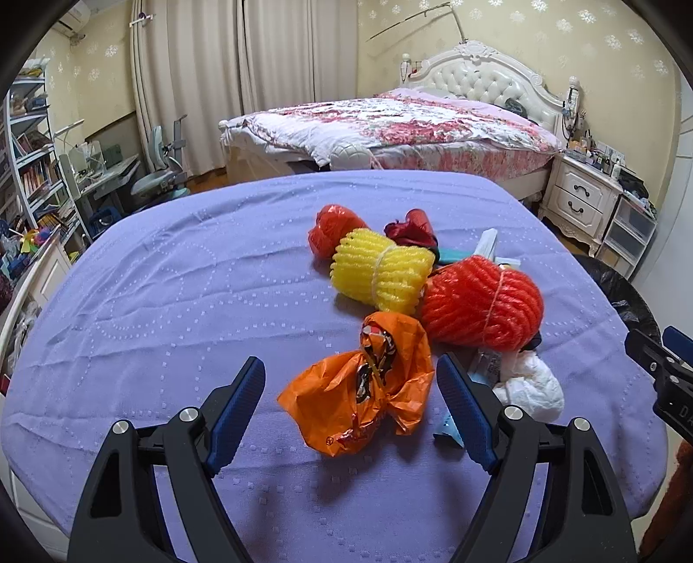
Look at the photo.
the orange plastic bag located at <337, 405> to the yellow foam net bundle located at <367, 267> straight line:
9.5 centimetres.
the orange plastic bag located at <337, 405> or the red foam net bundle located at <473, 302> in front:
The orange plastic bag.
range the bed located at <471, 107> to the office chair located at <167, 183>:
243.1 centimetres.
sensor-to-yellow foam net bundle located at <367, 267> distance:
17.3 centimetres.
